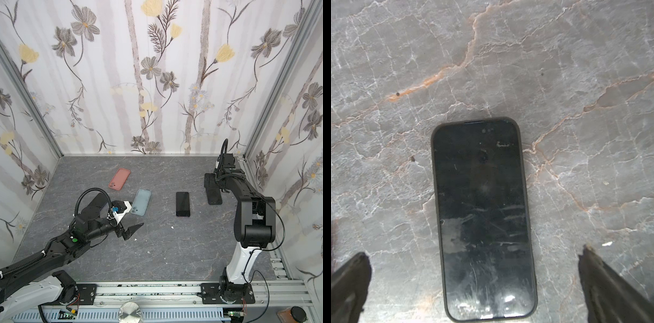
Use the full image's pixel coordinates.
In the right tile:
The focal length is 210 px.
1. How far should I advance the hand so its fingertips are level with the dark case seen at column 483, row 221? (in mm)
65 millimeters
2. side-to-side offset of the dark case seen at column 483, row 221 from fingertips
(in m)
0.010 meters to the right
